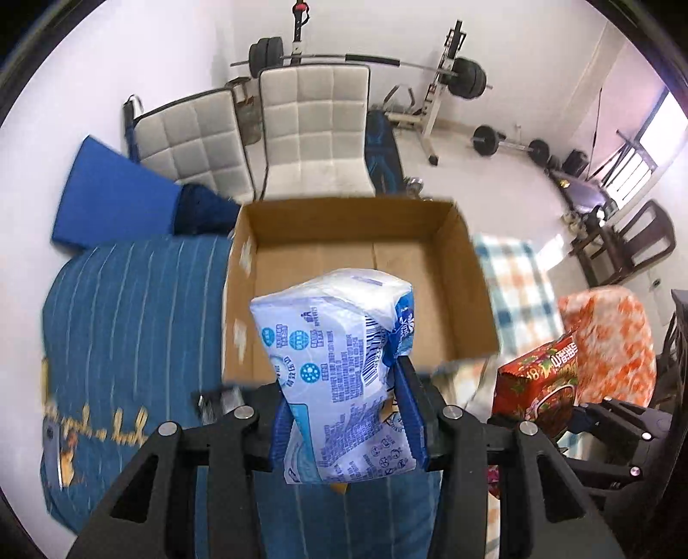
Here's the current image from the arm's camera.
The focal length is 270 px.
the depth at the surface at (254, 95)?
approximately 54.7 in
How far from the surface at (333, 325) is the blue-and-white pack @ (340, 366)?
approximately 0.6 in
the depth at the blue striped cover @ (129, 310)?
approximately 13.9 in
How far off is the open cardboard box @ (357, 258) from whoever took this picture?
approximately 17.4 in
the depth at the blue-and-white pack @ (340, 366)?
approximately 3.4 in
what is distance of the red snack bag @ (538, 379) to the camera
approximately 4.2 in
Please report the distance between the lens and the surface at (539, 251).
approximately 56.4 in
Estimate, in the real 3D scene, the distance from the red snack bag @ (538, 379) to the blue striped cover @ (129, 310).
approximately 21.6 in
